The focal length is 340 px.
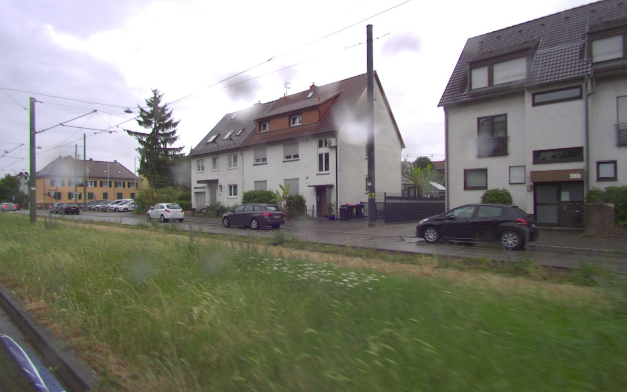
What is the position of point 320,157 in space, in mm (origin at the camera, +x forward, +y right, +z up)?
(27699, 526, 2979)

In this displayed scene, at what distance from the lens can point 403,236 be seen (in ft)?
53.0

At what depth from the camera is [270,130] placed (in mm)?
30694

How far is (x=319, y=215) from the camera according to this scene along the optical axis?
26.5 metres

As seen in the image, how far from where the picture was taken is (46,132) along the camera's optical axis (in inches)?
740

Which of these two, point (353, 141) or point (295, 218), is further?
point (353, 141)

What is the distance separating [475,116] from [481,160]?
2393 mm

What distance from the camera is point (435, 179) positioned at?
182ft

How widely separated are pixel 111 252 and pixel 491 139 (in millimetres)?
18377

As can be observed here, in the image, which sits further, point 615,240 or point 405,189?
point 405,189

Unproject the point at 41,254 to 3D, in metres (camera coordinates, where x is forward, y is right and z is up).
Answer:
(7.05, -5.70, -1.20)

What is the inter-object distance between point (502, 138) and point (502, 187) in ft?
8.36

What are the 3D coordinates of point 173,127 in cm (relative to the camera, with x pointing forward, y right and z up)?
(4280, -1764, 832)

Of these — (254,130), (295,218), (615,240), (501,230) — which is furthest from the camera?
(254,130)

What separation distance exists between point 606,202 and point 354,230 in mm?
11285

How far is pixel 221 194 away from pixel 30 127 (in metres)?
18.2

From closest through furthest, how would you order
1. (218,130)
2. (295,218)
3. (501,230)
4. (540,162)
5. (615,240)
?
(501,230), (615,240), (540,162), (295,218), (218,130)

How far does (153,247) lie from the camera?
876 centimetres

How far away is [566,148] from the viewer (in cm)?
1630

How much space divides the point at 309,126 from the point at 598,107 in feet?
58.3

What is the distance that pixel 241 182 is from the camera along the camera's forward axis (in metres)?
32.3

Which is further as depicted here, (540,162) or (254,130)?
(254,130)

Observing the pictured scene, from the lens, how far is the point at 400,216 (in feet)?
73.3
